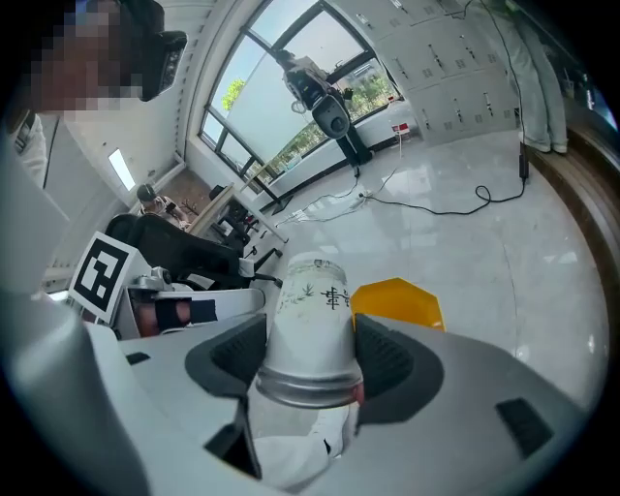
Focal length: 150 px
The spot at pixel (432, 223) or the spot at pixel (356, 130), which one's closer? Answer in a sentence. I'd say the spot at pixel (432, 223).
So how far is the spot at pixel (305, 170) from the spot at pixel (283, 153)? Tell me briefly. Best guess: 72 cm.
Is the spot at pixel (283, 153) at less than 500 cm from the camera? Yep.
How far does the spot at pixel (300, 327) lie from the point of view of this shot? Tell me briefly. Estimated at 8 cm.
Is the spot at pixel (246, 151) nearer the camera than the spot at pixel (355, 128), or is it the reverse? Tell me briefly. Should be the spot at pixel (355, 128).
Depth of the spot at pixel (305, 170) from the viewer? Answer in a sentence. I'd estimate 232 cm.
